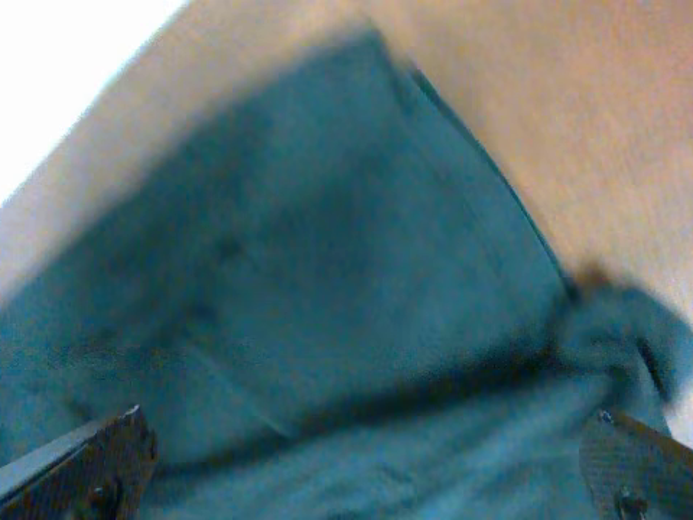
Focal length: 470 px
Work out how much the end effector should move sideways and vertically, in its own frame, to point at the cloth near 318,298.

3.0 centimetres to the left, 6.7 centimetres down

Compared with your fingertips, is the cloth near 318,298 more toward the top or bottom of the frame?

Top

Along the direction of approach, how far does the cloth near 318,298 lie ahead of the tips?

About 17.4 centimetres

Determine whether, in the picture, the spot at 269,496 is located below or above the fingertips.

Below

